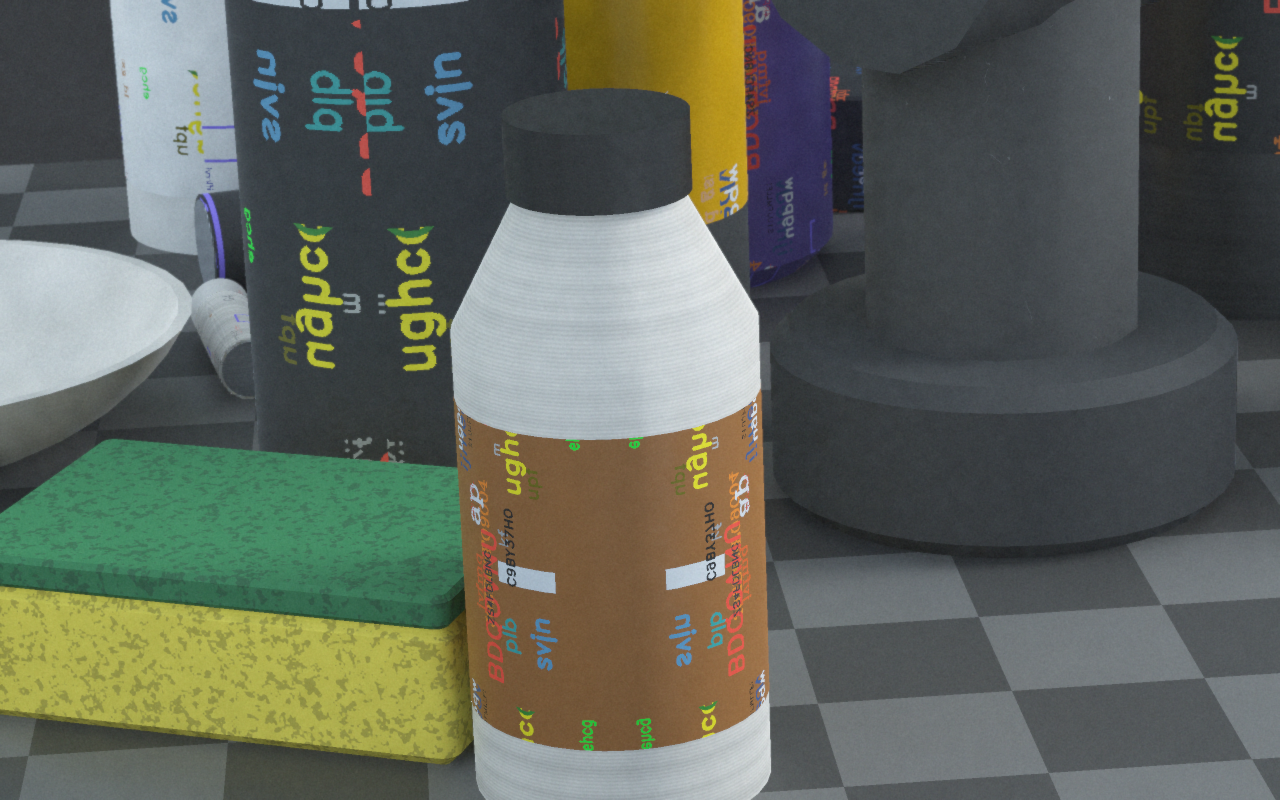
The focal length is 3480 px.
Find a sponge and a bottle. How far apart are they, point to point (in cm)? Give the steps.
Sponge: at (241, 600), depth ~ 59.3 cm
Bottle: at (611, 471), depth ~ 54.4 cm
Difference in the image plane ~ 6.8 cm
Depth difference = 59.3 - 54.4 = 4.9 cm
Distance = sqrt(difference in the image plane**2 + depth difference**2) = sqrt(6.8**2 + 4.9**2) = 8.4 cm
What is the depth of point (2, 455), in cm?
71.9
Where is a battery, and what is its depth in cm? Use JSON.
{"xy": [226, 333], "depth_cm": 78.5}
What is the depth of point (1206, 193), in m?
0.802
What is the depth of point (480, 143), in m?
0.661
